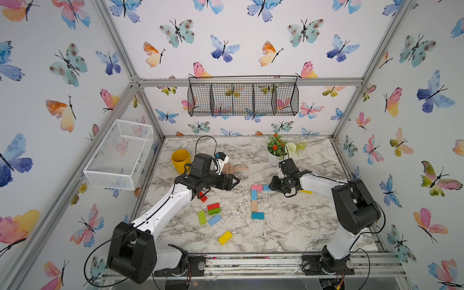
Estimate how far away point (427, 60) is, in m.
0.655
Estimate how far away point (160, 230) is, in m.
0.468
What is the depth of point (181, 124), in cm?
120.2
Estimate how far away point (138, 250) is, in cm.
40.1
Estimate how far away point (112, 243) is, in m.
0.419
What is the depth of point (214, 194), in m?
0.970
